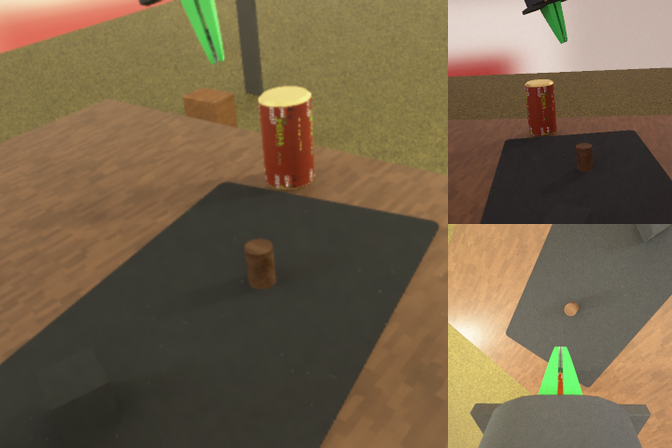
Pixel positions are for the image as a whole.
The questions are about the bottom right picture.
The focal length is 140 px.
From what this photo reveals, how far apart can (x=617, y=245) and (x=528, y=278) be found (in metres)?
0.212

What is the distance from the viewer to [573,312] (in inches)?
11.76

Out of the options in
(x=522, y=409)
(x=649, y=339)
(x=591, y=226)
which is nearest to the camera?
(x=522, y=409)

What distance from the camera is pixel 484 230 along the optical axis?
0.332 meters

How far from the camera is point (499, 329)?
407 millimetres

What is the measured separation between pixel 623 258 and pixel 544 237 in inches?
7.12

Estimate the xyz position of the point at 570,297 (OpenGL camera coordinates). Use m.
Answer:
(0.025, 0.093, -0.332)

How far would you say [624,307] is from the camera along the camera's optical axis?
312 mm

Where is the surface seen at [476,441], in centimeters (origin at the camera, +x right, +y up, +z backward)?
(-107.2, -136.0, -174.8)

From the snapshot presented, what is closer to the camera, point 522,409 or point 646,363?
point 522,409

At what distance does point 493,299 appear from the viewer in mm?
383

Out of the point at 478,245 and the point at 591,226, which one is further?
the point at 478,245

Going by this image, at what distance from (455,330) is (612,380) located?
1459 mm

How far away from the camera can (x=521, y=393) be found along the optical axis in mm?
1327

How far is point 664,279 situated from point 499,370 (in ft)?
4.509

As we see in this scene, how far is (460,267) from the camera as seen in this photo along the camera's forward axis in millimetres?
376

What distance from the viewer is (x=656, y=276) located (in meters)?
0.281

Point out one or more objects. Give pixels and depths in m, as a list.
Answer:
- cylinder (571, 309): 0.297 m
